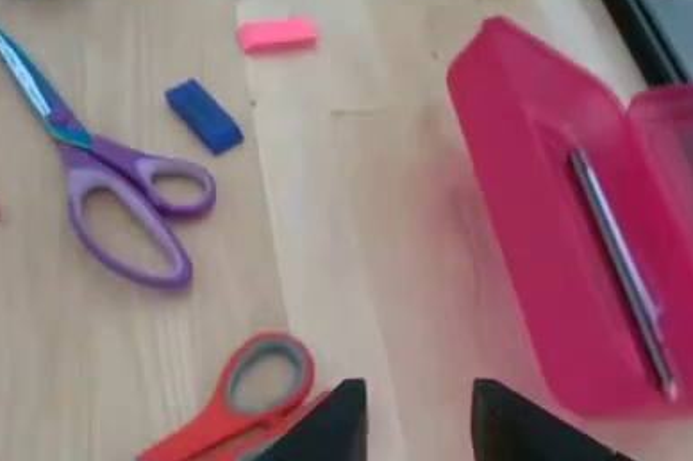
> Which way — right or left — should the gripper move to line up with the red-handled scissors @ column 199, row 458?
Left.
> If the gripper moves 10 inches forward, will its fingertips overshoot the red-handled scissors @ column 199, row 458?
Yes.
> Which vertical direction in the image should the gripper move in to avoid contact with the red-handled scissors @ column 199, row 458?
Up.
